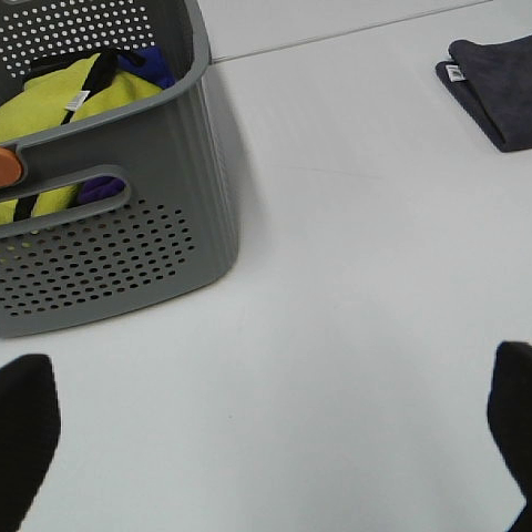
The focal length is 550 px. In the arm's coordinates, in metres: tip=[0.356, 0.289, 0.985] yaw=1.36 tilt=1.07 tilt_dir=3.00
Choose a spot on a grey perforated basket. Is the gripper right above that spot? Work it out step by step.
Grey perforated basket: at (106, 255)
Going straight down, the gripper lands: below the picture
Error right in the picture ~ -0.130 m
Error up in the picture ~ 0.182 m
Picture right, in the arm's axes = (cos(yaw), sin(yaw)) = (cos(1.36), sin(1.36)) = (0.209, 0.978)
Picture up, in the arm's axes = (-sin(yaw), cos(yaw)) = (-0.978, 0.209)
Move = error right * picture right + error up * picture up = -0.130 * (0.209, 0.978) + 0.182 * (-0.978, 0.209) = (-0.205, -0.089) m
Goal = tip + move = (0.356, 0.289) + (-0.205, -0.089) = (0.151, 0.200) m
Distance to move = sqrt((-0.205)**2 + (-0.089)**2) = 0.223 m
Lined up (within 0.02 m)? 0.223 >= 0.02, so no
